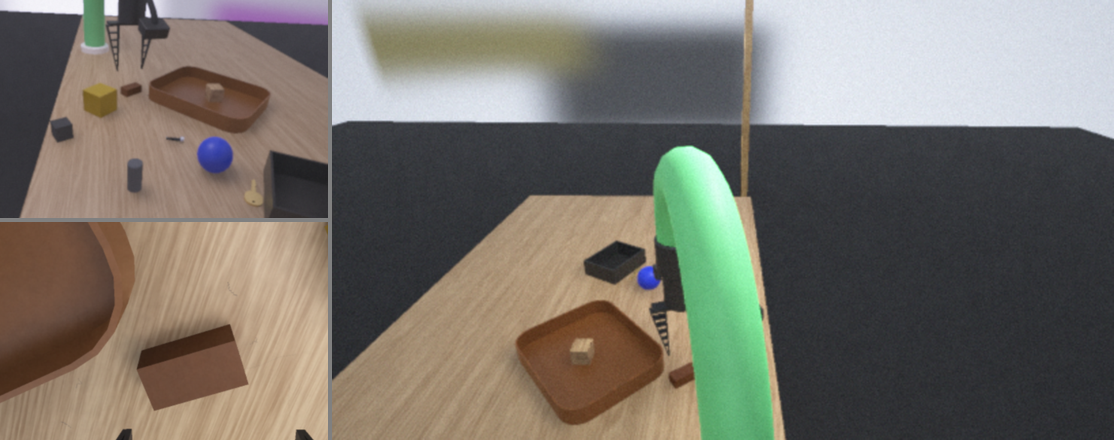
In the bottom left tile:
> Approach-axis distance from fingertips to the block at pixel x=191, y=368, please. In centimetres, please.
Roughly 4.2 cm.
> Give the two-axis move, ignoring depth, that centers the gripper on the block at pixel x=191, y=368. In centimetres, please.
Jog 0.8 cm left and 0.2 cm up.
